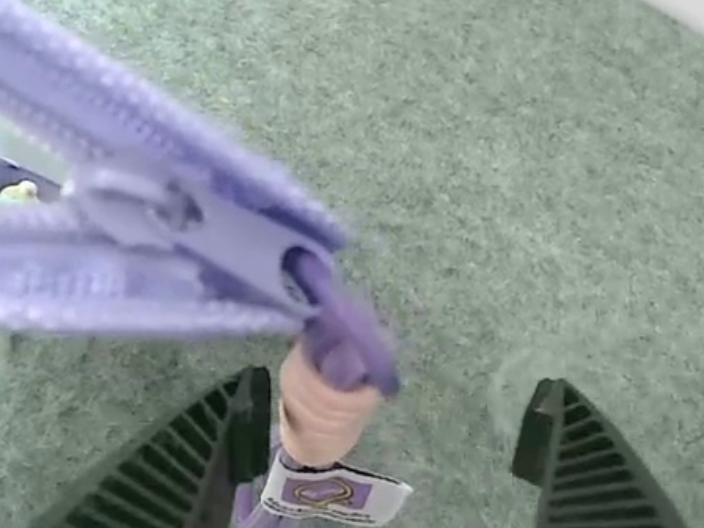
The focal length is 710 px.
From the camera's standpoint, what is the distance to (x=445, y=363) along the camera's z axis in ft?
0.86

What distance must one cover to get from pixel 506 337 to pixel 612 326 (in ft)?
0.14

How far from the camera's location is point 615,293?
11.19 inches

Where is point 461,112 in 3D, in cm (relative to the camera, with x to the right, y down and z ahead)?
(4.9, -6.8, 32.0)

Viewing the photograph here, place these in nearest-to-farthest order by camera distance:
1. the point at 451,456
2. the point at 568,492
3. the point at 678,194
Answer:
the point at 568,492 → the point at 451,456 → the point at 678,194

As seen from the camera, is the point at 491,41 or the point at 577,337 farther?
the point at 491,41

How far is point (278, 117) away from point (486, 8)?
125 mm

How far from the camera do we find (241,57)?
32.1 cm

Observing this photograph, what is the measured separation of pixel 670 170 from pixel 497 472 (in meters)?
0.16

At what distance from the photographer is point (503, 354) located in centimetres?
26.6

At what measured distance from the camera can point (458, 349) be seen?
26.5 centimetres

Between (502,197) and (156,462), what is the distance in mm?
226

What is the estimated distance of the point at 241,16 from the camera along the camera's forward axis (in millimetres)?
332

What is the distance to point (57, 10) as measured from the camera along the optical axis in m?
0.32

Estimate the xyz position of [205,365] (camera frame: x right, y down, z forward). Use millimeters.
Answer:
(-53, 36, 251)

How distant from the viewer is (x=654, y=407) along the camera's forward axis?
0.26 meters
